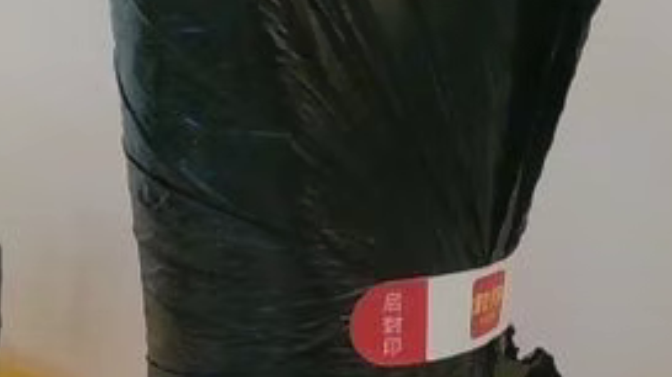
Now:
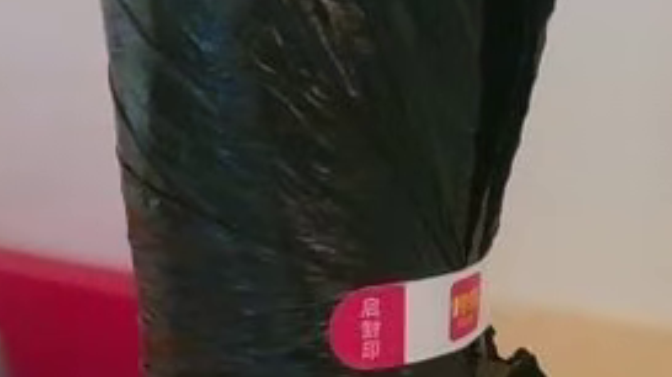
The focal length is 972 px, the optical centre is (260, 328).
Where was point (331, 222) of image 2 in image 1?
moved
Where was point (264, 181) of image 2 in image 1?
on the gripper
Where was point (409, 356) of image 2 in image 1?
moved
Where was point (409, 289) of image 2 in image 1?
moved
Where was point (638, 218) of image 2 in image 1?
out of view
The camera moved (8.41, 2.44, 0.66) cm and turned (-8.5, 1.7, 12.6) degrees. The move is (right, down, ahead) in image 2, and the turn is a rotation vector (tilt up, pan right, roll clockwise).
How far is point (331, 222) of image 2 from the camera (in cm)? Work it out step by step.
Same point in image 1: it moved, so can't triangulate
Depth ≈ 10.4 cm
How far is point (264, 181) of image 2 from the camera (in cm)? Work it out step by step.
Same point in image 1: it moves with the camera, so can't triangulate
Depth ≈ 10.2 cm
